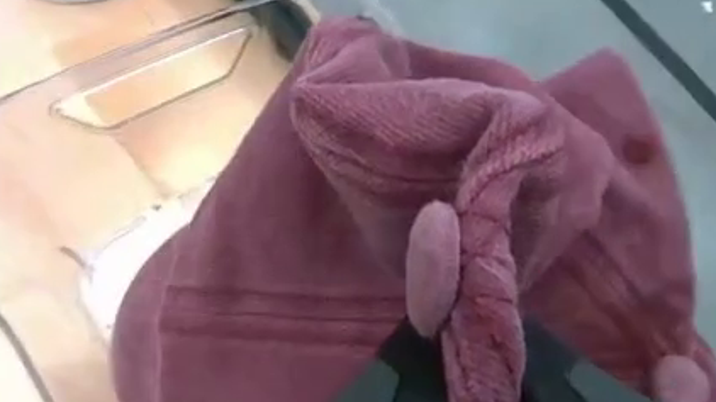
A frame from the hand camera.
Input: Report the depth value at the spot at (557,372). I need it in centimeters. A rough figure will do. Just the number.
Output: 7
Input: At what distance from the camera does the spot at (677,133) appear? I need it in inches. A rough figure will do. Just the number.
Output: 56
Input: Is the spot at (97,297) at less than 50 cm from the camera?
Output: yes
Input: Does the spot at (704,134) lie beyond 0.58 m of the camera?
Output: yes
